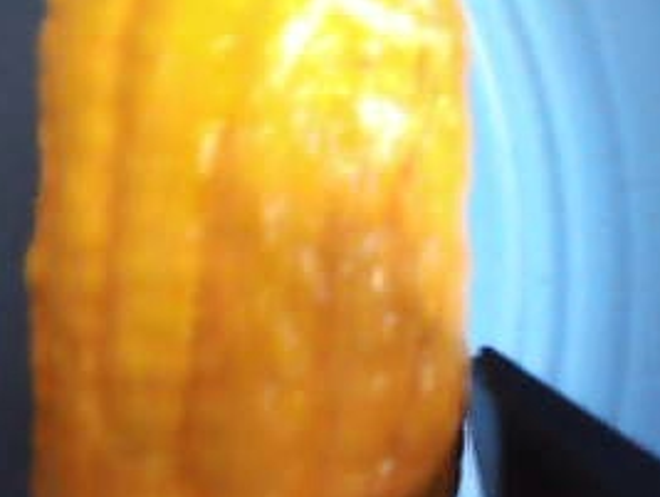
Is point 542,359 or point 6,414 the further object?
point 542,359

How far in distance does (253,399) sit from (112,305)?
15 millimetres

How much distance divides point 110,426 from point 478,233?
90 mm

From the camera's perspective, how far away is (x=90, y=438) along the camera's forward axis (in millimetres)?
102

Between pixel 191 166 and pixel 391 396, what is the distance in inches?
1.08

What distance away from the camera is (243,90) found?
0.096 metres

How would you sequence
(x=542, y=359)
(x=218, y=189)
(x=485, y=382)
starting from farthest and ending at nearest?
(x=542, y=359), (x=485, y=382), (x=218, y=189)

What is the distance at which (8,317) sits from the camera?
0.134m

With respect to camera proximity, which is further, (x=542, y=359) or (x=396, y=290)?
(x=542, y=359)

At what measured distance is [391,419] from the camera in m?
0.104

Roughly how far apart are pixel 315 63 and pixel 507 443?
4.1 centimetres

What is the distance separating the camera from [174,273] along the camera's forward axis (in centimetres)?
9.8

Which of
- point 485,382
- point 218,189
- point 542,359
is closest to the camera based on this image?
point 218,189

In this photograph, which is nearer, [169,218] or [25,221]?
[169,218]

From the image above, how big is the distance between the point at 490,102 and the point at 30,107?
0.075m

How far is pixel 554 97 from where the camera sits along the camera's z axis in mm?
177

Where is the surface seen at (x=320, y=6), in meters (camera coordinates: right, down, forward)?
(-0.001, -0.021, 0.098)

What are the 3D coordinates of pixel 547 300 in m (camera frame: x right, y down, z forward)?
(0.034, 0.008, 0.182)

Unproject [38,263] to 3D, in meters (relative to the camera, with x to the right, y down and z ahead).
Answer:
(-0.028, 0.002, 0.107)

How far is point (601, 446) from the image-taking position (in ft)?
0.338

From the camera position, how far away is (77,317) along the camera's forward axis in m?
0.102

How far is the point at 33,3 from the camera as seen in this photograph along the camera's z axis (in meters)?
0.134
